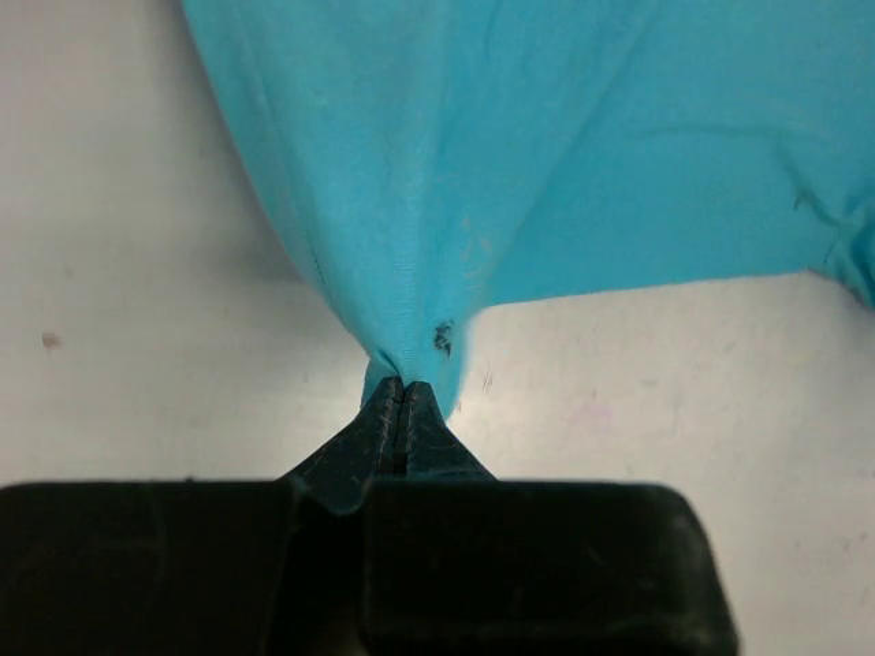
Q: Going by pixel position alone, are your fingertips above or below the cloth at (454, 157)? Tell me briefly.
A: In the 2D image, the fingertips are below the cloth at (454, 157).
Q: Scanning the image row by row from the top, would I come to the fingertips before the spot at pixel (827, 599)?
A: Yes.
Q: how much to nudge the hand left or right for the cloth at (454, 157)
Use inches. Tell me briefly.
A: It comes to 0.7 inches right.
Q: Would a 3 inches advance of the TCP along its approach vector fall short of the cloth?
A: Yes
